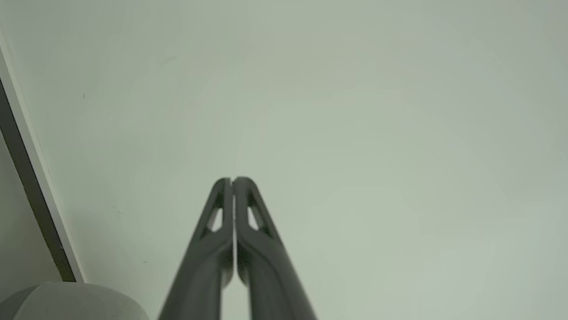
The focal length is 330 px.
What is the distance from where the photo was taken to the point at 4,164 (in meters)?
0.616

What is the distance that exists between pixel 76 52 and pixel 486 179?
35.24 inches

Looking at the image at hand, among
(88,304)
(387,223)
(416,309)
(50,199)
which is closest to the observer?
(88,304)

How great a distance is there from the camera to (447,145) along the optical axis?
29.38 inches

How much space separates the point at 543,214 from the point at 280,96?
2.305 feet

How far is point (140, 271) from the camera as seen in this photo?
87.4 cm

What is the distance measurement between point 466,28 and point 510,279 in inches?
29.24

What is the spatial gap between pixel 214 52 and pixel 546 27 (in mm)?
581

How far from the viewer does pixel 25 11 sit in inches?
19.50

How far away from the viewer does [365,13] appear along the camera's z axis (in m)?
0.588

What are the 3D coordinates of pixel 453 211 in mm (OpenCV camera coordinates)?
(395, 121, 847)

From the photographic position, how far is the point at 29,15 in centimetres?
50.0

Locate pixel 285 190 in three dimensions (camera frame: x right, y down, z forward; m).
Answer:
(0.001, 0.072, 0.774)

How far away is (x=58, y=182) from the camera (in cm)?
68.8

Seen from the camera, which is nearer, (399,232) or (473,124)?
(473,124)

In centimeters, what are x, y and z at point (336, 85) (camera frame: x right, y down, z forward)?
(9.8, -14.1, 65.2)

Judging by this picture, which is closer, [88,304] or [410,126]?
[88,304]

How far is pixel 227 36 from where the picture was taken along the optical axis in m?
0.572

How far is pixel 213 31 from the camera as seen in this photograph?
0.564 meters

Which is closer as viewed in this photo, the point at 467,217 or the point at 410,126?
the point at 410,126

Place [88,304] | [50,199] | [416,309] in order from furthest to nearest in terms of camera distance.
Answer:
1. [416,309]
2. [50,199]
3. [88,304]

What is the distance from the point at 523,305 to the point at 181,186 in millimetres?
1072

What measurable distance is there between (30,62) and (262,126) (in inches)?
18.28
